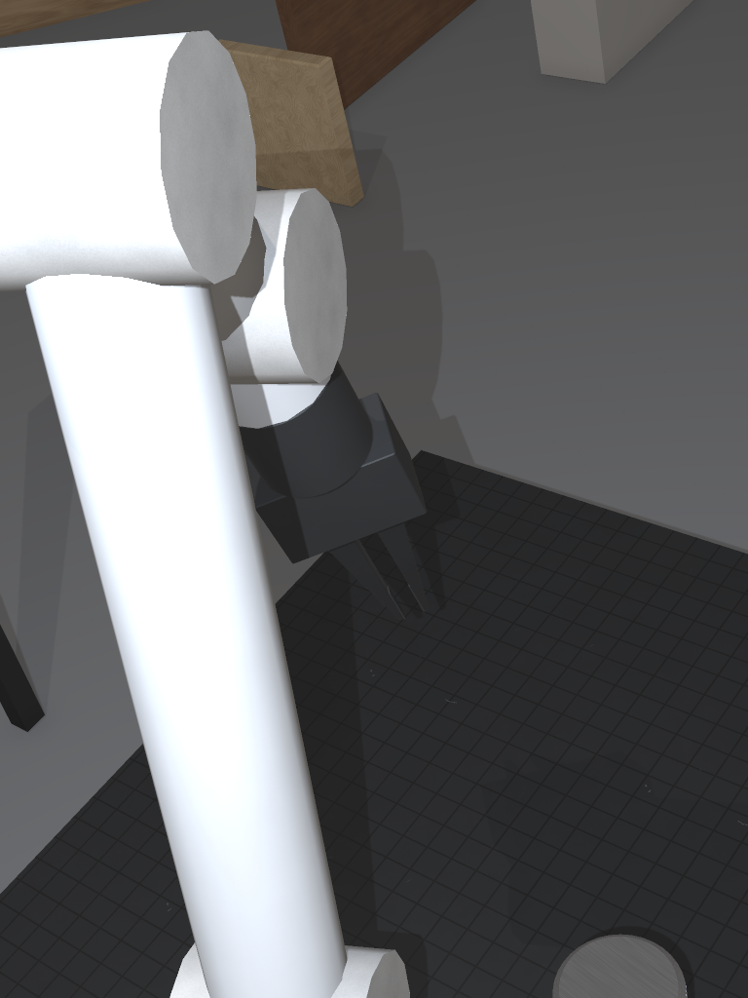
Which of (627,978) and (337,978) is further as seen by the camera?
(627,978)

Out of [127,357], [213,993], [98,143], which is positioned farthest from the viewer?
[213,993]

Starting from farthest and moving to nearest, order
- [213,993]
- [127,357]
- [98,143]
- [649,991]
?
1. [649,991]
2. [213,993]
3. [127,357]
4. [98,143]

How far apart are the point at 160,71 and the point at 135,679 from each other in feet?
0.91

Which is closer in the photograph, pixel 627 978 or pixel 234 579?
pixel 234 579

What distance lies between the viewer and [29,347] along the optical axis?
2995 millimetres

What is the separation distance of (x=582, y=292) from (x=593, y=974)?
6.424ft

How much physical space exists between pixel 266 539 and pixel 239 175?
5.954ft

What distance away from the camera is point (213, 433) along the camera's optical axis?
2.274 ft

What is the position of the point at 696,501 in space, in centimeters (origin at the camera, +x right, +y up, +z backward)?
(45.5, -0.3, -235.0)

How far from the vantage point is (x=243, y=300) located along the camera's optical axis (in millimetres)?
780

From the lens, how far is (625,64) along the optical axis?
3.34 meters

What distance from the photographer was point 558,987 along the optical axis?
0.93 meters

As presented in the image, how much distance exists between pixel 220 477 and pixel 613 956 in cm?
41.0

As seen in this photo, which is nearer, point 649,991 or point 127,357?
point 127,357

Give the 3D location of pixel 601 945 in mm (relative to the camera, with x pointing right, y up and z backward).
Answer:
(129, -254, -947)

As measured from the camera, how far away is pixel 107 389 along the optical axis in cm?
66.6

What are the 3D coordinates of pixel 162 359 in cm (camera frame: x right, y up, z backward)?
(-8.4, 5.6, -66.5)

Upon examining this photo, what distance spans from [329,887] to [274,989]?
0.06 metres

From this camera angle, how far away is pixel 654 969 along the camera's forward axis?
929 mm

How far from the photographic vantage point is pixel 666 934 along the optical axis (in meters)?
1.07

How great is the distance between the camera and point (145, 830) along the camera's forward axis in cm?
122.1

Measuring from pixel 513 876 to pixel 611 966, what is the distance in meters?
0.20
